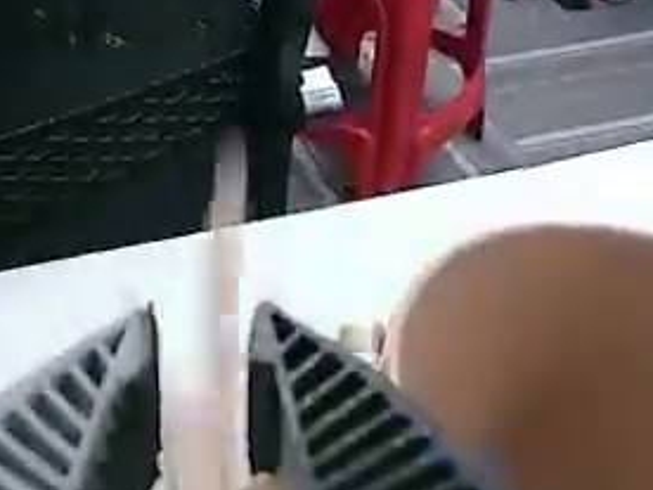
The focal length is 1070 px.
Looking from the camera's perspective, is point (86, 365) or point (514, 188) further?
point (514, 188)

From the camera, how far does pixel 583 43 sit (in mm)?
1494

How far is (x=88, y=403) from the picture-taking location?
10.3cm

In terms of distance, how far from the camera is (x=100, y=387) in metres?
0.10

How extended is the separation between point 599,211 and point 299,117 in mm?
220

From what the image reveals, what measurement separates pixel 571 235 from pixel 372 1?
947mm

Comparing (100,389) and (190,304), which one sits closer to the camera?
(100,389)

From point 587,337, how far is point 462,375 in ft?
0.07

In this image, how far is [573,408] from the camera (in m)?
0.21

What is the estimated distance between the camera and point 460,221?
16.66 inches

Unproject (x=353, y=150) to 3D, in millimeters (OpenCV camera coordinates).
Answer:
(30, -102, 1175)

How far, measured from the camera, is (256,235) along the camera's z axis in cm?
40.5

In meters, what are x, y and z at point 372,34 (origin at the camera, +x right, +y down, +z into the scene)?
(0.050, -0.222, 1.136)

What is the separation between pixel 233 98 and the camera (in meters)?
0.58

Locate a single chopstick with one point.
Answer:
(225,245)

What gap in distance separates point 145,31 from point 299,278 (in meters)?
0.19

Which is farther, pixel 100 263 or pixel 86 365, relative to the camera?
pixel 100 263

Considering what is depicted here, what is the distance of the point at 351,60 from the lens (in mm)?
1187
